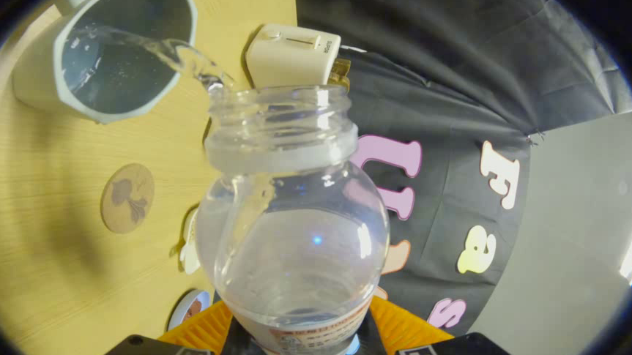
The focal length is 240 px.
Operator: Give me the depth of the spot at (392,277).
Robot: In this image, the depth of the spot at (392,277) is roughly 0.817 m.
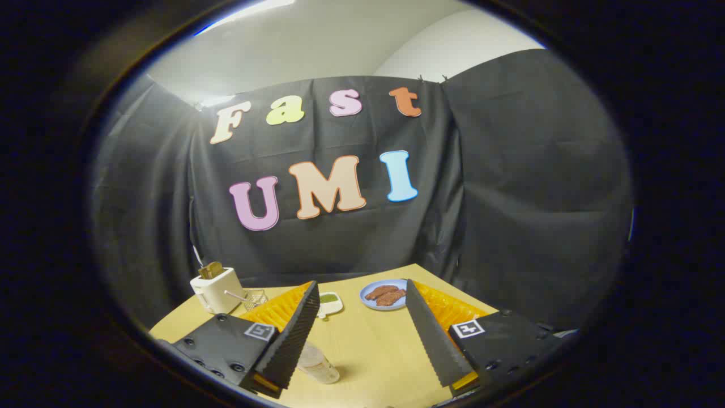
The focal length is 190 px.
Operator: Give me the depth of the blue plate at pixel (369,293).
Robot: In this image, the depth of the blue plate at pixel (369,293) is roughly 0.589 m.
